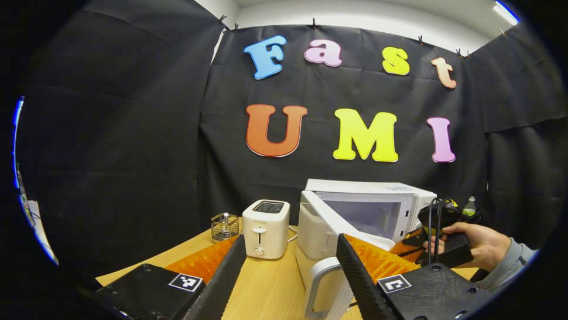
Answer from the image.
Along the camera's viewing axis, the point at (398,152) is 82.0 cm out.
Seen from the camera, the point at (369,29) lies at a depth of 89.7 cm.
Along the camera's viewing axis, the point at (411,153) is 79.6 cm out.
